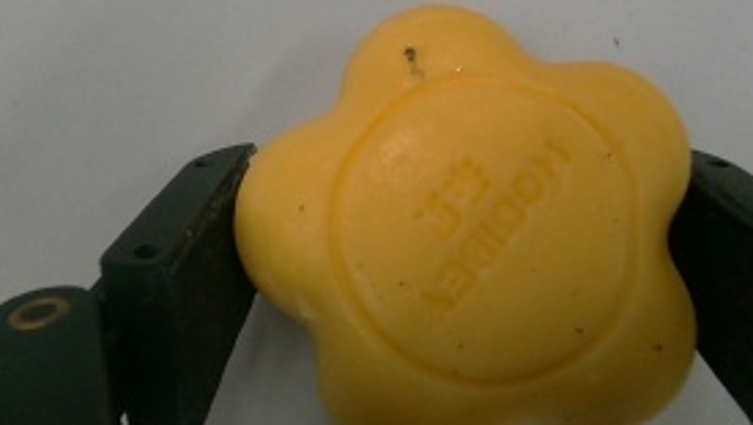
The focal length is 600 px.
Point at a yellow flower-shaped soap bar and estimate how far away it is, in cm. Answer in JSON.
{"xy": [455, 212], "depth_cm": 6.8}
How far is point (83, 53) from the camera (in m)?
0.117
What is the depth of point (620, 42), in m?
0.116
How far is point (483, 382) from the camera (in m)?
0.068
